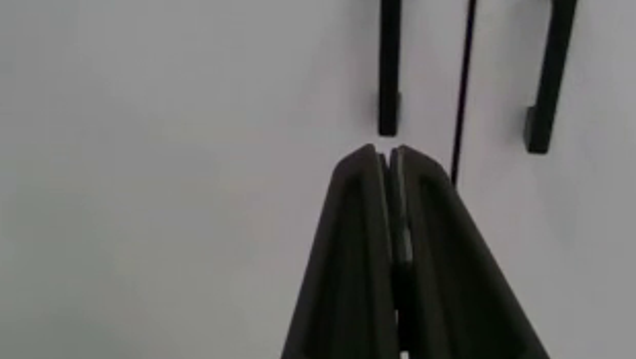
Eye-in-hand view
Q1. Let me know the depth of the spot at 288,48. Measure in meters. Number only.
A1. 0.370

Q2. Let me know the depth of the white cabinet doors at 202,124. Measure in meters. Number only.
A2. 0.406

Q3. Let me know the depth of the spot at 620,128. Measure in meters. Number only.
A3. 0.356

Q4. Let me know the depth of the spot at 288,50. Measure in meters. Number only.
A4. 0.371

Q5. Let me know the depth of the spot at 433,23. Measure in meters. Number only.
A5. 0.349

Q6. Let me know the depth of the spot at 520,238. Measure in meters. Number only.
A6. 0.405

